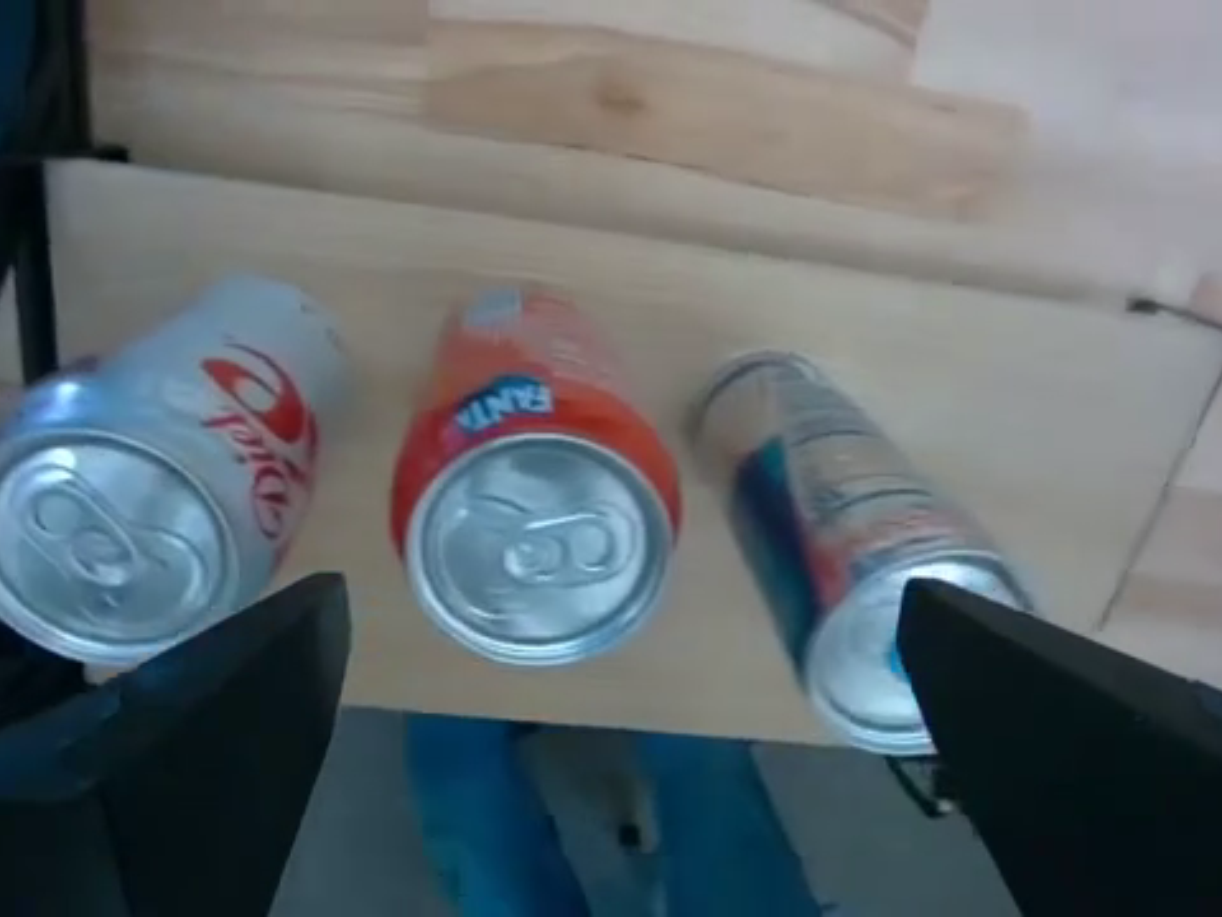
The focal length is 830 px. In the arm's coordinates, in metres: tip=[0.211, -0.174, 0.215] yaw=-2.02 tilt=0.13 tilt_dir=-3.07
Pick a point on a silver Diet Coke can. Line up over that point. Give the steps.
Silver Diet Coke can: at (133, 495)
Spot straight below the gripper: (584, 427)
Gap right in the picture ≈ -0.090 m
Gap up in the picture ≈ -0.010 m
Picture right, in the arm's axes = (cos(yaw), sin(yaw)) = (cos(-2.02), sin(-2.02)) = (-0.434, -0.901)
Picture up, in the arm's axes = (-sin(yaw), cos(yaw)) = (0.901, -0.434)
Move = gap right × picture right + gap up × picture up = -0.090 × (-0.434, -0.901) + (-0.010) × (0.901, -0.434) = (0.030, 0.085) m
New position = tip + move = (0.211, -0.174) + (0.030, 0.085) = (0.241, -0.089) m
Length of the move = √(0.030² + 0.085²) = 0.090 m
Lined up to begin with (within 0.02 m)? 0.090 ≥ 0.02, so no
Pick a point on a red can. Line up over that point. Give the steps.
Red can: at (535, 480)
Spot straight below the gripper: (584, 427)
Gap right in the picture ≈ -0.010 m
Gap up in the picture ≈ -0.008 m
Picture right, in the arm's axes = (cos(yaw), sin(yaw)) = (cos(-2.02), sin(-2.02)) = (-0.434, -0.901)
Picture up, in the arm's axes = (-sin(yaw), cos(yaw)) = (0.901, -0.434)
Move = gap right × picture right + gap up × picture up = -0.010 × (-0.434, -0.901) + (-0.008) × (0.901, -0.434) = (-0.003, 0.012) m
New position = tip + move = (0.211, -0.174) + (-0.003, 0.012) = (0.208, -0.162) m
Length of the move = √((-0.003)² + 0.012²) = 0.012 m
Lined up to begin with (within 0.02 m)? 0.012 < 0.02, so yes
